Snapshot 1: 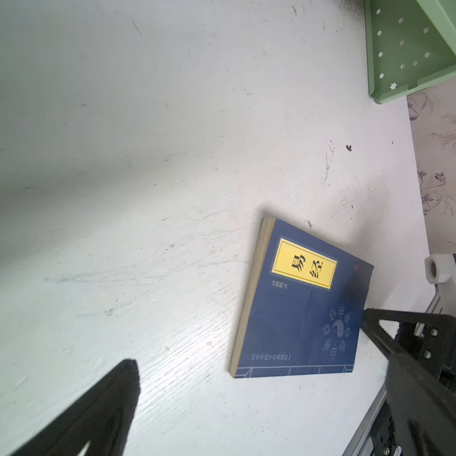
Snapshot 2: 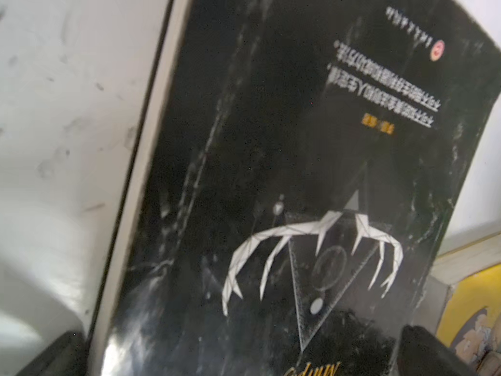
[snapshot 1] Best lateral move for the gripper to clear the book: left.
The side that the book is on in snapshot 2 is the right.
